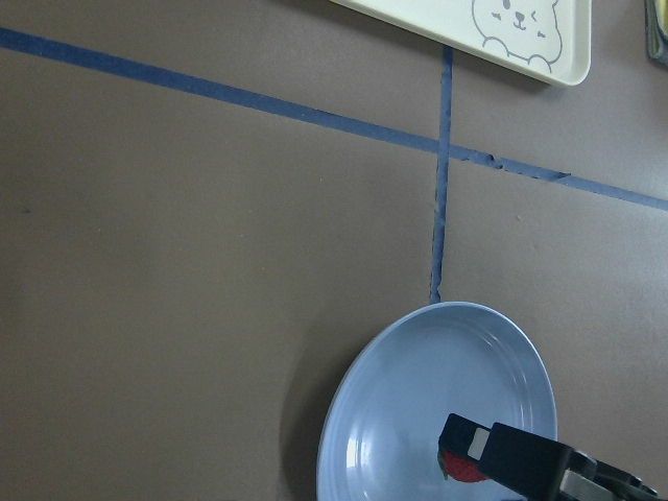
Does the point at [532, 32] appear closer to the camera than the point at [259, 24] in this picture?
No
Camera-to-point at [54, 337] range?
Around 0.240 metres
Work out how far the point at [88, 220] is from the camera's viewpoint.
Around 0.249 metres
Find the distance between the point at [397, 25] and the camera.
Around 0.338 metres
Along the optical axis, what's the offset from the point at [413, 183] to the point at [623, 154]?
Around 0.114 metres
